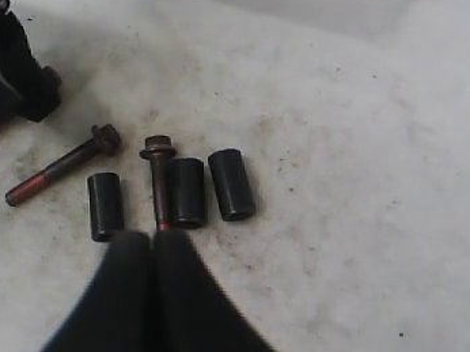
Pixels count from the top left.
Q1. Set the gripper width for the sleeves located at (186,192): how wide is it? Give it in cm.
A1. 1.7 cm

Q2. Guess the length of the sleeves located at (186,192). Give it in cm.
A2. 3.7 cm

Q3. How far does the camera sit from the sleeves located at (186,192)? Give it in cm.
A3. 34.0 cm

